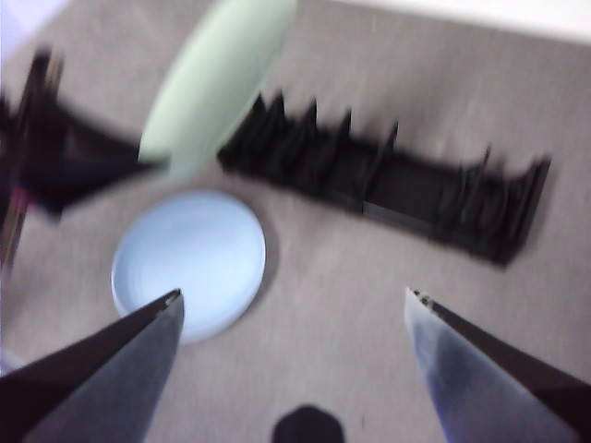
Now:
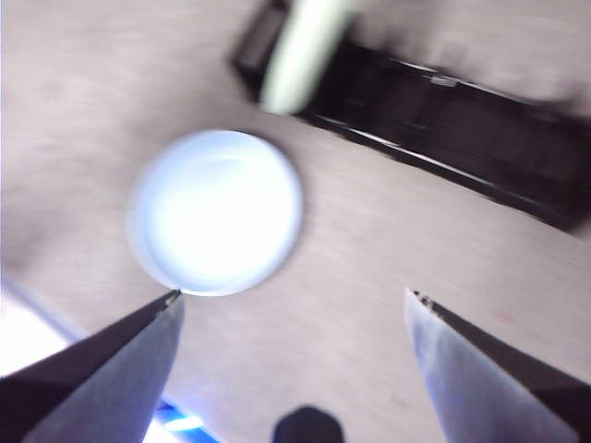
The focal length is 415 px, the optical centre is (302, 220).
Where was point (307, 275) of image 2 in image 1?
[275, 316]
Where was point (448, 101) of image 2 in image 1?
[391, 165]
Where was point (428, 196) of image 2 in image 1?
[379, 242]
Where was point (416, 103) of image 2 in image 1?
[364, 166]
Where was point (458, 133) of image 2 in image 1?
[401, 190]
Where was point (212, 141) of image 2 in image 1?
[188, 199]
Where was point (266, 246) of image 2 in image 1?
[236, 291]
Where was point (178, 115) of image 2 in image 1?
[157, 179]
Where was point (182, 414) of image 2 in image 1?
out of view
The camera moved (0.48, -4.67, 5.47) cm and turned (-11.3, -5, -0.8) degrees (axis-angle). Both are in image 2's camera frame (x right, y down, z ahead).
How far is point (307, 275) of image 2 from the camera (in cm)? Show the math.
Match in image 1: (275, 316)
Lens distortion: small
With the camera's turn undone = (275, 316) rotated by (11.3, 5, 0.8) degrees = (311, 232)
Shift in y = 232 - 275 = -43 px
Pixels from centre = 232 - 220 = 12 px
Depth = (focal length · move down - pixels from centre · move ahead) / shift = (415 · (-4.67) - 12 · 5.47) / (-43) = (-1938.05 - 65.64) / (-43) = -2003.69 / (-43) = 46.6 cm
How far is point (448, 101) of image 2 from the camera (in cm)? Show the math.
Match in image 1: (391, 165)
Lens distortion: small
With the camera's turn undone = (391, 165) rotated by (11.3, 5, 0.8) degrees = (437, 77)
Shift in y = 77 - 101 = -24 px
Pixels from centre = 77 - 220 = -143 px
Depth = (focal length · move down - pixels from centre · move ahead) / shift = (415 · (-4.67) - (-143) · 5.47) / (-24) = (-1938.05 - (-782.21)) / (-24) = -1155.84 / (-24) = 48.2 cm
